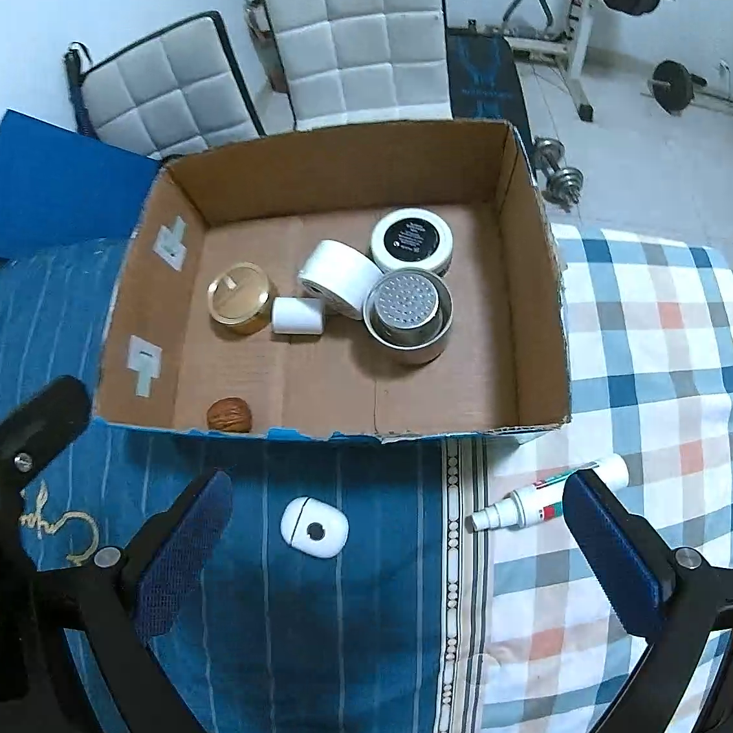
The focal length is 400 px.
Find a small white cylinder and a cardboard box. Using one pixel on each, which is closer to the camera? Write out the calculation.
Small white cylinder: pixel (297, 314), depth ~ 33.9 cm
Cardboard box: pixel (548, 281), depth ~ 25.3 cm
Comparison: 25.3 < 33.9
Closer to the camera: cardboard box
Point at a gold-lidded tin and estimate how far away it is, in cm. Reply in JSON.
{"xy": [241, 295], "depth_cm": 34.7}
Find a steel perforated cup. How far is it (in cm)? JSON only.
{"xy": [409, 313], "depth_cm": 29.6}
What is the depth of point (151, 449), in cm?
33.8
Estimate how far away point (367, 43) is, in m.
0.716
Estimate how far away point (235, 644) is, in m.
0.276
